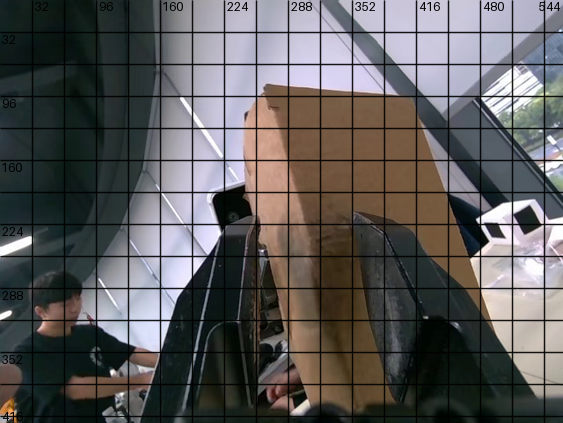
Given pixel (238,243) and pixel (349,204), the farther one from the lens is pixel (349,204).
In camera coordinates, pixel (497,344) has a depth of 5.9 centimetres.
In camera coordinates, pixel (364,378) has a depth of 8.7 centimetres.
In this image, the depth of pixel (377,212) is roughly 10.5 centimetres.
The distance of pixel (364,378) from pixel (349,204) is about 4.7 centimetres.
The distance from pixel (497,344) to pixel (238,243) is 5.2 centimetres.
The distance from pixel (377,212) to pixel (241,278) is 5.4 centimetres.
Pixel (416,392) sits 6.5 centimetres from the camera.
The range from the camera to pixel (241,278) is 6.8 centimetres.
